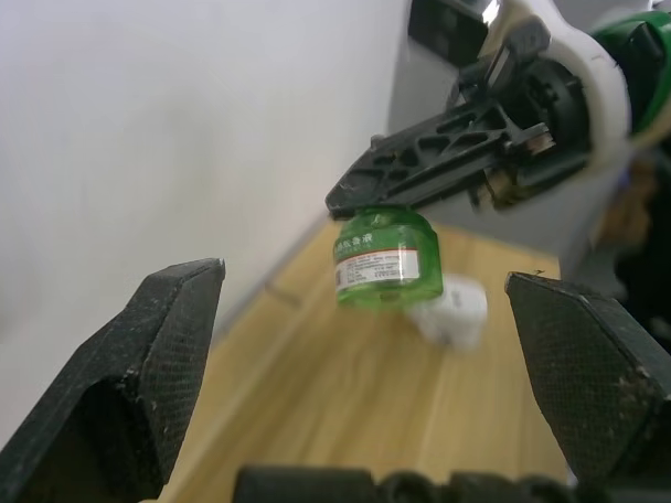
Q1. Which is closer: pixel x=411, y=141, pixel x=629, y=421?
A1. pixel x=629, y=421

Q2. Pixel x=295, y=406 — depth? Use inches. No need to be exact.
A2. 14 inches

Q3. Distance from camera to pixel x=579, y=86: does it exceed 10 inches?
A3. no

Q4. In this photo, does pixel x=579, y=297 lie less than 6 inches from the point the shot was taken from?
A4. yes

Q5. What's the 3D distance pixel x=411, y=141 to pixel x=295, y=406? Use inches. No need to be exact.
A5. 10 inches

Q6. Where along the depth axis is pixel x=365, y=392, counting from the camera? Use inches. No need to be exact.
A6. 15 inches

